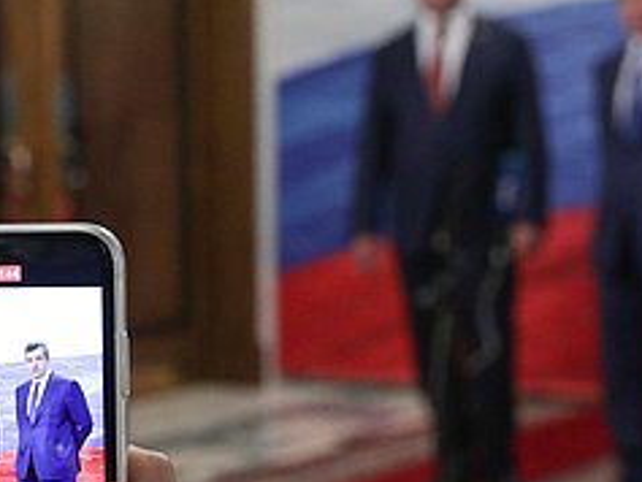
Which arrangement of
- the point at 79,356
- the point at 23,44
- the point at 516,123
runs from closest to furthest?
the point at 79,356 < the point at 516,123 < the point at 23,44

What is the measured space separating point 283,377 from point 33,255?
7.37 metres

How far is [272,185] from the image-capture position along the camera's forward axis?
8210 mm

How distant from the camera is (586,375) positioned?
7539 mm

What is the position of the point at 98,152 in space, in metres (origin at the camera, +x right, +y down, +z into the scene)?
(-0.86, -0.34, 7.46)

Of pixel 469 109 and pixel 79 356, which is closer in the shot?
pixel 79 356

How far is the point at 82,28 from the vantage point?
7.37m

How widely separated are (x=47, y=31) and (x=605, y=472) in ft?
8.49

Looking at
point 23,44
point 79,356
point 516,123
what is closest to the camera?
point 79,356

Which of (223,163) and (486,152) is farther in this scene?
(223,163)

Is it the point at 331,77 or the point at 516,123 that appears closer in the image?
the point at 516,123

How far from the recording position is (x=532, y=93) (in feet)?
19.1

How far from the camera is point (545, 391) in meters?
7.60

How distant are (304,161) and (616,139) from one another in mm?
2623

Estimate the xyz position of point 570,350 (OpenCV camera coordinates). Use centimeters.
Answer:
(98, 43, 758)

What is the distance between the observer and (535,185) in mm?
5733

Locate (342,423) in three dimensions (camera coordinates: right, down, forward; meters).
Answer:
(0.08, 0.68, 7.18)

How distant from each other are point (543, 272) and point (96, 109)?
6.12 feet

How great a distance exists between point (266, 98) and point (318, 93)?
266 millimetres

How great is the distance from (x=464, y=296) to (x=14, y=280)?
4743mm

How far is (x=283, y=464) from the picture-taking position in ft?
20.6

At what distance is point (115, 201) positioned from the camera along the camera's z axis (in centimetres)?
763

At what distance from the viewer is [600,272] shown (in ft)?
18.4
